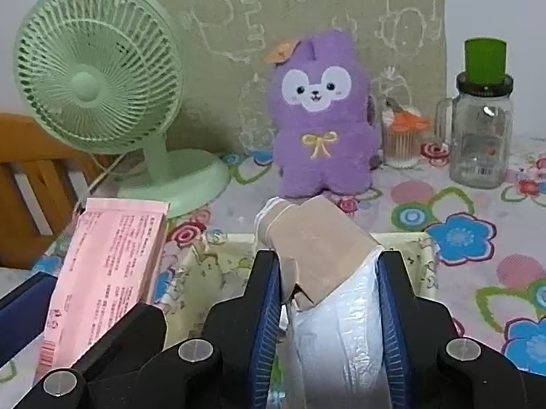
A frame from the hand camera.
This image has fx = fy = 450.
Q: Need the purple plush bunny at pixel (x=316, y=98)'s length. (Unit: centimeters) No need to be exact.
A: 22 cm
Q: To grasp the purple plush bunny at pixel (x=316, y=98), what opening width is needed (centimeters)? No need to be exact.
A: 12 cm
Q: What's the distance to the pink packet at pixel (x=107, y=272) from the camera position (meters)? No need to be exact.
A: 0.13 m
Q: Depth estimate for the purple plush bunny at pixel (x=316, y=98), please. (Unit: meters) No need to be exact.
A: 0.57 m
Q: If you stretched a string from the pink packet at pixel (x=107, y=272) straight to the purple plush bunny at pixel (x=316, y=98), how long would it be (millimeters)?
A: 450 mm
